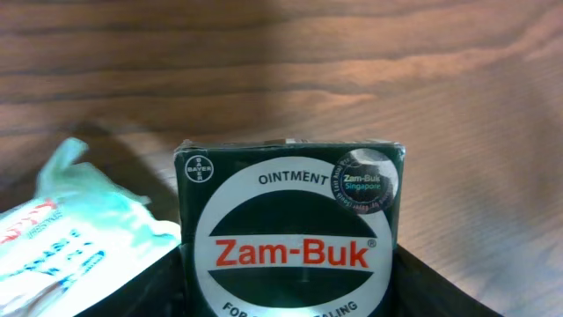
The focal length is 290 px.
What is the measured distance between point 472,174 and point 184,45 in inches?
8.79

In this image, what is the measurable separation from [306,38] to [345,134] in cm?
6.1

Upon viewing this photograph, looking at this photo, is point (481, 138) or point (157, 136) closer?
point (157, 136)

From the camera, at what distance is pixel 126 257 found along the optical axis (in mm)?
120

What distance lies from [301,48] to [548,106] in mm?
226

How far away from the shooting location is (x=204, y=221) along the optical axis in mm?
77

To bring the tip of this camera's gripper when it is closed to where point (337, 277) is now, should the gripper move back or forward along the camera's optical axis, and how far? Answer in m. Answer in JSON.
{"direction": "back", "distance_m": 0.017}

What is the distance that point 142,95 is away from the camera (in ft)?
0.449

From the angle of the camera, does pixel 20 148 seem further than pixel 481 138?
No

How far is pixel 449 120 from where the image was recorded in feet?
0.667

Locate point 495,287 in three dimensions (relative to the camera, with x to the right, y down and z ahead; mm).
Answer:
(192, 117, 257)

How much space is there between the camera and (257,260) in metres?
0.078

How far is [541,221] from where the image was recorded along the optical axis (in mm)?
262

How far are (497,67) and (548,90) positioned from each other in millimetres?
64

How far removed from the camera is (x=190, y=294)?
0.079 m

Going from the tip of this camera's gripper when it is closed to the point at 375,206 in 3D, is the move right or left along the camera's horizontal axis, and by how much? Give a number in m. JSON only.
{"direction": "right", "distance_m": 0.025}

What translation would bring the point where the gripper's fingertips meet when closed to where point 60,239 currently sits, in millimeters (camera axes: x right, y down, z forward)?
(-84, -3, 12)

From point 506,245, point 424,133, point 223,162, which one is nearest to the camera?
point 223,162

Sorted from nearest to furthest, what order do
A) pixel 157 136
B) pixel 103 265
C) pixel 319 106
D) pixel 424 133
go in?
pixel 103 265 → pixel 157 136 → pixel 319 106 → pixel 424 133

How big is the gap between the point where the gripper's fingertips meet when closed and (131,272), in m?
0.073

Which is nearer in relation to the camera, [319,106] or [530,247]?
[319,106]

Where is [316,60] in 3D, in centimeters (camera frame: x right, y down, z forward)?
(1.8, -5.6, 16.3)

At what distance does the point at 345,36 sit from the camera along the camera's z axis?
0.166 m

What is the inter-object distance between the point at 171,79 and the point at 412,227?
0.188m

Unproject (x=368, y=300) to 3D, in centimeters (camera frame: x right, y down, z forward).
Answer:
(2.3, 3.9, 7.8)

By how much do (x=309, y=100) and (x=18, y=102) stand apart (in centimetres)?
13.7

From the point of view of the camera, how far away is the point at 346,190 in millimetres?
76
